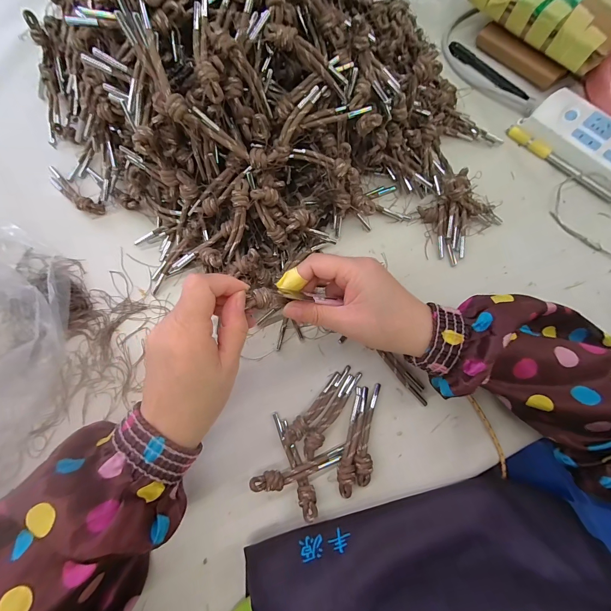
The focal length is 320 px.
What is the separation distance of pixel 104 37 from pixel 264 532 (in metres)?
0.43

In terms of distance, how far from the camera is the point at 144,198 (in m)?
0.34

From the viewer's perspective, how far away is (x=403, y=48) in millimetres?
369

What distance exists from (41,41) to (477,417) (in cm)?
61.3

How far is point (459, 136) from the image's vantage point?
396mm

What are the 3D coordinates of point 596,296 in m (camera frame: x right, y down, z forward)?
(0.307, -0.010, 0.333)

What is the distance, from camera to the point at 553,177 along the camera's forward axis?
15.14 inches

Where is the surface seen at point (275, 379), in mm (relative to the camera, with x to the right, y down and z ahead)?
(-29, 73, 308)

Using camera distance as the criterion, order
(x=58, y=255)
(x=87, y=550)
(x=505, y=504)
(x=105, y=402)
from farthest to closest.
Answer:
1. (x=58, y=255)
2. (x=105, y=402)
3. (x=505, y=504)
4. (x=87, y=550)

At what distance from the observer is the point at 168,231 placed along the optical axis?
0.34 m

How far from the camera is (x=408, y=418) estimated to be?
0.978 feet

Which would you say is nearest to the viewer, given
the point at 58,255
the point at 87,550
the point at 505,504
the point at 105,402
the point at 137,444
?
the point at 87,550

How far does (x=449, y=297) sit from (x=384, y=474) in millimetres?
186

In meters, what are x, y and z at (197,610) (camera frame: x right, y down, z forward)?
(-0.085, 0.241, 0.249)

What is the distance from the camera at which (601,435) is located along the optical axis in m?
0.24

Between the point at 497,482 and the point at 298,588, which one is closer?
the point at 298,588

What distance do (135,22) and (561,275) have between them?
45.2 centimetres

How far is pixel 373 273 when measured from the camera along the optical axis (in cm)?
24.2

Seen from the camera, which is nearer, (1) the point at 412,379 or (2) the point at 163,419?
(2) the point at 163,419

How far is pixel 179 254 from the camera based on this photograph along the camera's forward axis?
332mm

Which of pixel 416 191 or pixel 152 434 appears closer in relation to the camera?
pixel 152 434

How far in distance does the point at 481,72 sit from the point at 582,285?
0.32 m

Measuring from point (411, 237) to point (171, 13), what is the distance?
0.29 meters
